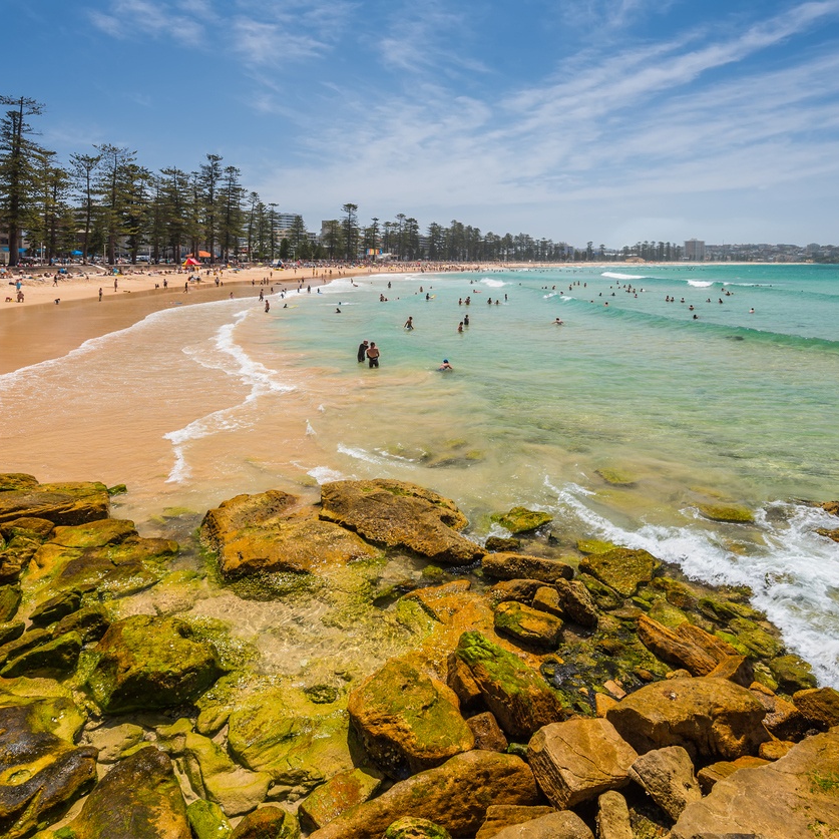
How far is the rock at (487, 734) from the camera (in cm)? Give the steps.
Edge pixels: (484, 711), (498, 752)
Real span: about 31.8 cm
Span in the image = sqrt((498 - 484)^2 + (752 - 711)^2) = 43 px
Focal length: about 550 px
Distance from the camera = focal length * real span / span in the image = 550 * 31.8 / 43 = 406.7 cm
